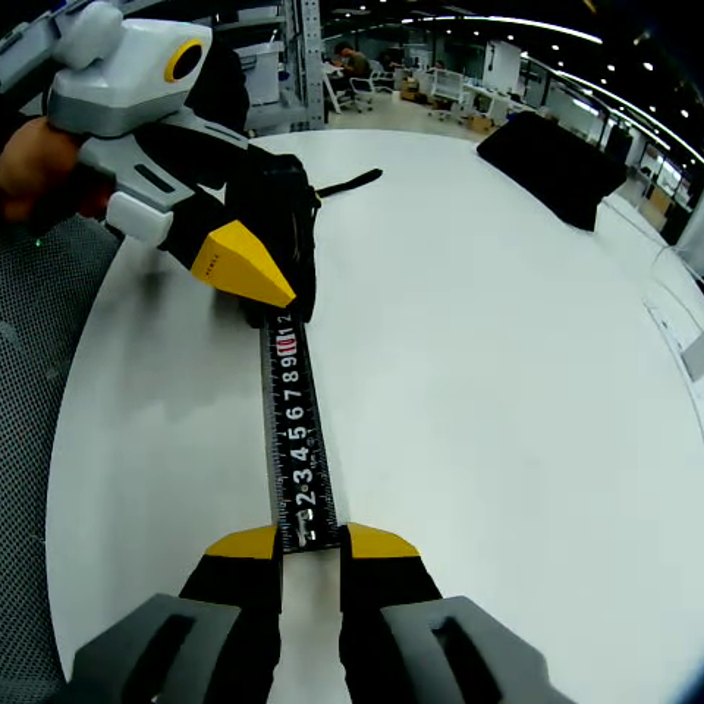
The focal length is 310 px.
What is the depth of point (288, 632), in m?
0.10
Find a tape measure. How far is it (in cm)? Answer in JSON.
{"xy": [301, 487], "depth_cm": 11.0}
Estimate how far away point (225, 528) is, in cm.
12.6
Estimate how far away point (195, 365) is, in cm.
17.0
